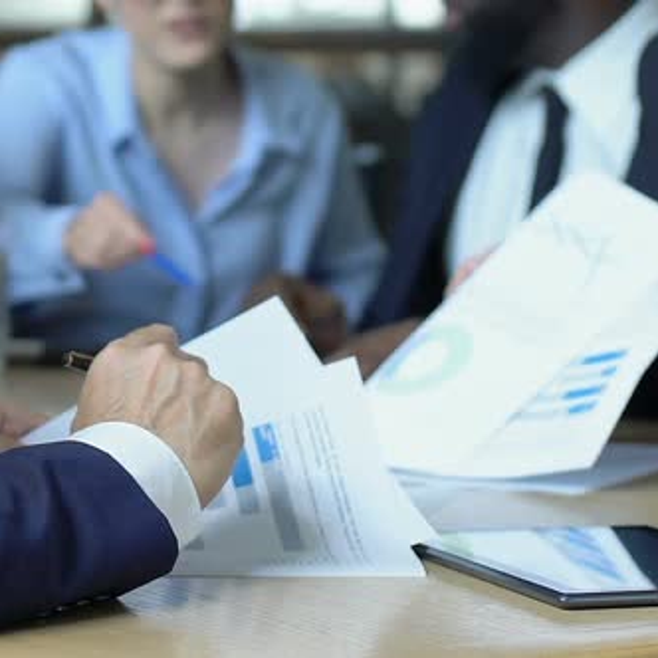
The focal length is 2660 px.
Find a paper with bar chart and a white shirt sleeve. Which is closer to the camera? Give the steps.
Paper with bar chart: at (296, 466), depth ≈ 162.2 cm
White shirt sleeve: at (151, 472), depth ≈ 145.8 cm
Compare the depths: 145.8 < 162.2
Answer: white shirt sleeve
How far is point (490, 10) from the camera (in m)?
2.561
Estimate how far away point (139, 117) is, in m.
2.827
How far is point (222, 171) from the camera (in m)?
2.829
